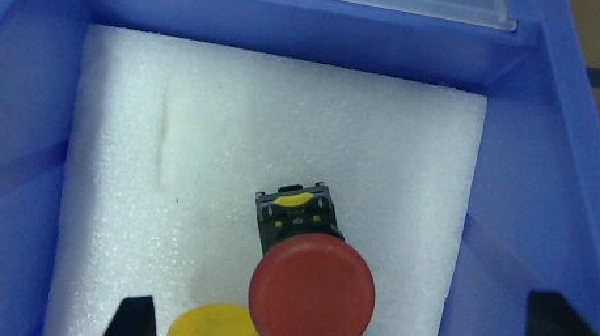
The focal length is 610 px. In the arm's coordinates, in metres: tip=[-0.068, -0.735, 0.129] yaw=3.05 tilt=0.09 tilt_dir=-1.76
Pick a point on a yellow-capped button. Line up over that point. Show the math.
Yellow-capped button: pixel (211, 335)
Spot straight below the gripper: (331, 284)
Offset right in the image ≈ -0.043 m
Offset up in the image ≈ -0.038 m
Image right, in the arm's axes = (cos(yaw), sin(yaw)) = (cos(3.05), sin(3.05)) = (-0.996, 0.091)
Image up, in the arm's axes = (-sin(yaw), cos(yaw)) = (-0.091, -0.996)
Move = offset right * image right + offset up * image up = -0.043 * (-0.996, 0.091) + (-0.038) * (-0.091, -0.996) = (0.046, 0.034) m
Goal = tip + move = (-0.068, -0.735) + (0.046, 0.034) = (-0.022, -0.701) m
Distance to move = sqrt(0.046^2 + 0.034^2) = 0.057 m
Lined up to begin with (within 0.02 m)? 0.057 >= 0.02, so no
